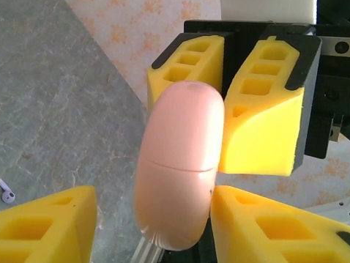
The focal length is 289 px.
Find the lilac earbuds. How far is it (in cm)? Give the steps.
Position in the image: (8, 193)
Edges: (4, 182), (10, 202)
Span in pixels = sqrt((10 - 4)^2 + (202 - 182)^2) = 21 px
Actual span ≈ 2.8 cm
Distance from the camera = focal length * actual span / span in pixels = 289 * 2.8 / 21 = 38.5 cm
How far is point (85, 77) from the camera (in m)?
0.61
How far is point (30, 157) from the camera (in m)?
0.42
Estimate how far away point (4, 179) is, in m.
0.37
